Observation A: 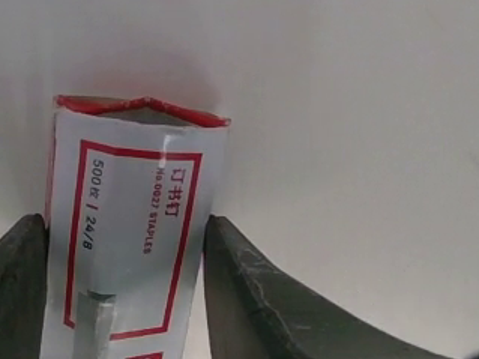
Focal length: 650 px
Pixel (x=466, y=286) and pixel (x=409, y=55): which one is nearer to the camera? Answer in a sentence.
Of pixel (x=466, y=286) and pixel (x=409, y=55), the lower depth value goes to pixel (x=409, y=55).
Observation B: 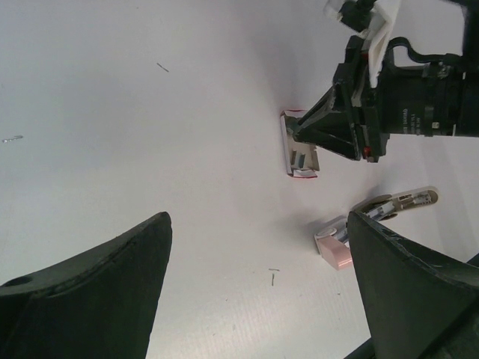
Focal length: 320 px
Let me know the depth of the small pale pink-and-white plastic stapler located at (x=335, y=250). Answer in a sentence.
The estimated depth of the small pale pink-and-white plastic stapler located at (x=335, y=250) from the camera is 30.3 cm.
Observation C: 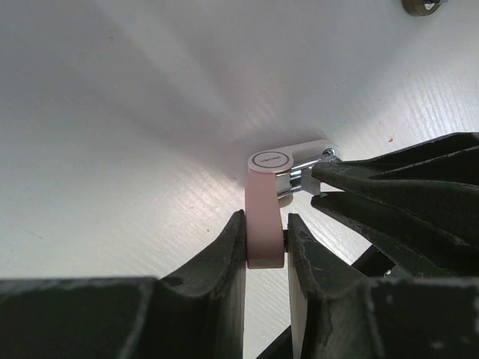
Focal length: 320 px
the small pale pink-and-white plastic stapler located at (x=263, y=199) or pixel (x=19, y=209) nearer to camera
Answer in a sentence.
Of the small pale pink-and-white plastic stapler located at (x=263, y=199) and pixel (x=19, y=209), the one in front from the camera's view is the small pale pink-and-white plastic stapler located at (x=263, y=199).
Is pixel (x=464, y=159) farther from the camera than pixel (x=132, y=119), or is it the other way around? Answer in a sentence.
As for pixel (x=464, y=159) and pixel (x=132, y=119), the farther away is pixel (x=132, y=119).
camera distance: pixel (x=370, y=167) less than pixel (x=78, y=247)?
yep
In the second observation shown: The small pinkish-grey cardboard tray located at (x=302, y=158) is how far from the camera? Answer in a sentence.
Looking through the camera, the small pinkish-grey cardboard tray located at (x=302, y=158) is about 36.6 cm away.
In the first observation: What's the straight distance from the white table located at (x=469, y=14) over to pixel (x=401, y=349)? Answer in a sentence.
Measured point to point, the white table located at (x=469, y=14) and pixel (x=401, y=349) are 9.2 cm apart.
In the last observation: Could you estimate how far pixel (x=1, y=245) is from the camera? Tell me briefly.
Pixel (x=1, y=245) lies at roughly 17.0 cm from the camera.
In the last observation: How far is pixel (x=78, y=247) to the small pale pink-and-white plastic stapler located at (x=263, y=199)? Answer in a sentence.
From pixel (x=78, y=247) to the small pale pink-and-white plastic stapler located at (x=263, y=199) it is 11.0 cm.
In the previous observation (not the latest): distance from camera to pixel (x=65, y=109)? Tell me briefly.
The distance between the lens and pixel (x=65, y=109) is 26.9 cm.
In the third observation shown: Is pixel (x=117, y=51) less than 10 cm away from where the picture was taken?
nope
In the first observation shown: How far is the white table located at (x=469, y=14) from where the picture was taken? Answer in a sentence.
The white table located at (x=469, y=14) sits 14.7 cm from the camera.
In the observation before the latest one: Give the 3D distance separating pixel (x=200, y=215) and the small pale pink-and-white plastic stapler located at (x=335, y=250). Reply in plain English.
Straight-line distance, pixel (x=200, y=215) to the small pale pink-and-white plastic stapler located at (x=335, y=250): 13.3 cm.
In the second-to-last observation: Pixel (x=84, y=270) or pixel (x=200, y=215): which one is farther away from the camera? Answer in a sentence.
When pixel (x=84, y=270) and pixel (x=200, y=215) are compared by camera distance, the farther is pixel (x=200, y=215).
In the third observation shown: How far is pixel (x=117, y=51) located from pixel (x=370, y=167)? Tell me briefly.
The distance separating pixel (x=117, y=51) and pixel (x=370, y=167) is roughly 13.2 cm.
